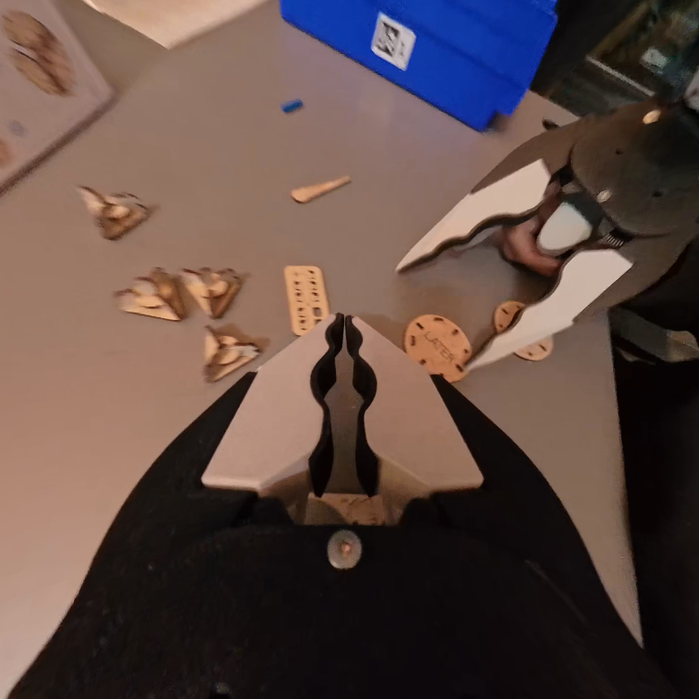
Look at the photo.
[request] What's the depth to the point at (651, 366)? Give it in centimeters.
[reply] Around 25.8 cm
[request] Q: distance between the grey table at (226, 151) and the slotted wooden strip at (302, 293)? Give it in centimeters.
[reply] Around 14.1 cm
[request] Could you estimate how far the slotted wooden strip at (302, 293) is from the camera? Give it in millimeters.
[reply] Around 199 mm
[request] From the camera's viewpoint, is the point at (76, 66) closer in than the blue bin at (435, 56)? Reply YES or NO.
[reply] YES
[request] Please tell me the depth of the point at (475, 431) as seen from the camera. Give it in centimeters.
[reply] Around 7.7 cm
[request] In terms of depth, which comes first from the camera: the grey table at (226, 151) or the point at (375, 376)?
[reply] The point at (375, 376)
